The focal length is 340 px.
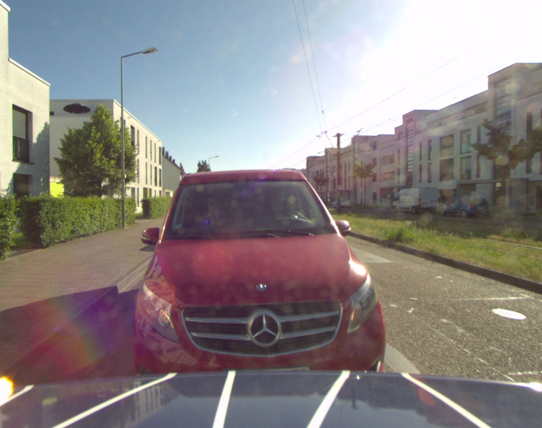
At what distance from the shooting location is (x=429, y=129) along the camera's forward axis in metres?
44.5

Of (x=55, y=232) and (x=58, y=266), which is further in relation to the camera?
(x=55, y=232)

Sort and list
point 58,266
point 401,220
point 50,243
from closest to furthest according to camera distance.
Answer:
point 58,266, point 50,243, point 401,220

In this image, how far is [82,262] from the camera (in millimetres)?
7987

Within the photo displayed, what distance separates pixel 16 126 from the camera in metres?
13.0

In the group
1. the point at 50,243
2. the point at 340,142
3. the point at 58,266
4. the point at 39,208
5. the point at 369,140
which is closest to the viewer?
the point at 58,266

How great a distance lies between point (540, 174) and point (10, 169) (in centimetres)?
3666

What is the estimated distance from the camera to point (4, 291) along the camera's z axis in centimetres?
534

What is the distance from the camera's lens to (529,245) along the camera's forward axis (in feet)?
38.2

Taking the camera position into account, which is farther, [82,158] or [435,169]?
[435,169]

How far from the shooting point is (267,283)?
2.43 meters

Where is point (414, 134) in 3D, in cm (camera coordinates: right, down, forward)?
(1876, -1069, 4756)

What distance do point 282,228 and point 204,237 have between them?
965 mm

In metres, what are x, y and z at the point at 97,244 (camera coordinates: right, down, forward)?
(-5.89, 1.04, 10.75)

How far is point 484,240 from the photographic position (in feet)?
43.8

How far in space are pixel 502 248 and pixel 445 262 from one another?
4.87 metres

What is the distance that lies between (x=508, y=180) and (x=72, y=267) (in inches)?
1256

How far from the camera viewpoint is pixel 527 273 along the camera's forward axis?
21.0ft

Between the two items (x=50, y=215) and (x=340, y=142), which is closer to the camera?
(x=50, y=215)

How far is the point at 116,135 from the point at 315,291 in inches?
650

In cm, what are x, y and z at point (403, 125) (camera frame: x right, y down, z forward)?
(1952, -1347, 5337)

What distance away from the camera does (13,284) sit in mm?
5779

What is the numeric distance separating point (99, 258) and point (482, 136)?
3830cm
